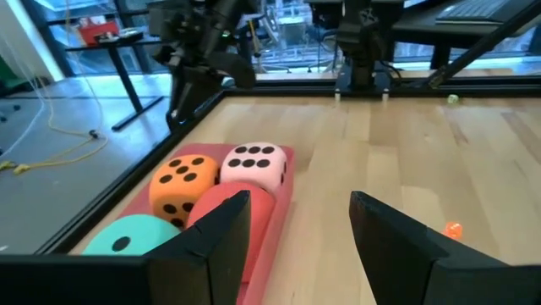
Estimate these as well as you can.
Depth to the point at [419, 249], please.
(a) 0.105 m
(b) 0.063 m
b
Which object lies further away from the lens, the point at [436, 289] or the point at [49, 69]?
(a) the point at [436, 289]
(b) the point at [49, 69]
b
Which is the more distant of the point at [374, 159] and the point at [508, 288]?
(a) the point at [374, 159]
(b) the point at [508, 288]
a
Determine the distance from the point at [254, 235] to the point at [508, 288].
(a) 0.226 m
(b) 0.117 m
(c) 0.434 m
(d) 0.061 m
a
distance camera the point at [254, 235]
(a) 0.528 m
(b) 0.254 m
b
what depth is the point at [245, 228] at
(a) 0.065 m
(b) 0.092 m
b
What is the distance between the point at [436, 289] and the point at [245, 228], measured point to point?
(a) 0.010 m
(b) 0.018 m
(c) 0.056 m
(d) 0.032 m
c
